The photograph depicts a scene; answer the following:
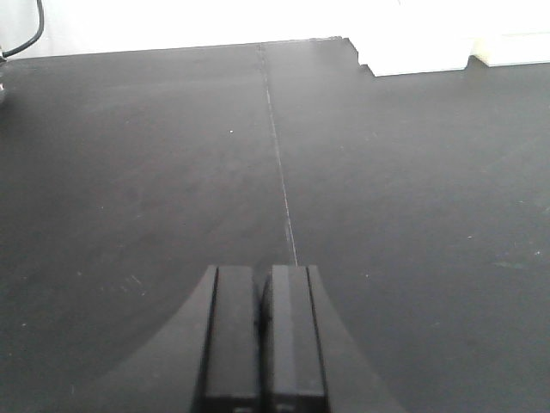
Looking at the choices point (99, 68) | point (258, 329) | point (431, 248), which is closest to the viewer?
point (258, 329)

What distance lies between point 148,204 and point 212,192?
0.06 m

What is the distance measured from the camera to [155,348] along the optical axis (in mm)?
78

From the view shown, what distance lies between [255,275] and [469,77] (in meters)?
0.44

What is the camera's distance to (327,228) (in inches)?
13.34

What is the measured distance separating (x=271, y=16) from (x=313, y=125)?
1.185 feet

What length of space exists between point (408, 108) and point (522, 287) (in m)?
0.28

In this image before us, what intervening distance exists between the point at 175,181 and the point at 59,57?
0.51 m

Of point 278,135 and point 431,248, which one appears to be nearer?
point 431,248

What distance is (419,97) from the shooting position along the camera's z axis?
53.3cm

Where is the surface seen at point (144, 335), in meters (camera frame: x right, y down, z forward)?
(-0.074, 0.092, 0.264)

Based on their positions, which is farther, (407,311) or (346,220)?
(346,220)

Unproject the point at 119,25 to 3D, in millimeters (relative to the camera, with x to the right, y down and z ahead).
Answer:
(-254, -284, 748)

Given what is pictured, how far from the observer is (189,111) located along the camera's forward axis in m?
0.55

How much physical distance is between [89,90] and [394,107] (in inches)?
16.94

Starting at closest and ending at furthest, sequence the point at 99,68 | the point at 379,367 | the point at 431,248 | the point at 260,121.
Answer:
the point at 379,367, the point at 431,248, the point at 260,121, the point at 99,68

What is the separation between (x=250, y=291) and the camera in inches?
3.98

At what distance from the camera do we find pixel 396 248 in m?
0.32

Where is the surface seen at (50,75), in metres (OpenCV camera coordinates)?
(-0.346, -0.181, 0.689)

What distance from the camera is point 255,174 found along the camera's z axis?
0.41 meters

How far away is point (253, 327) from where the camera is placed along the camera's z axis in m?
0.09

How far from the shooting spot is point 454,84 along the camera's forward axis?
1.833ft

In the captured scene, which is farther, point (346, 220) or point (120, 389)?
point (346, 220)
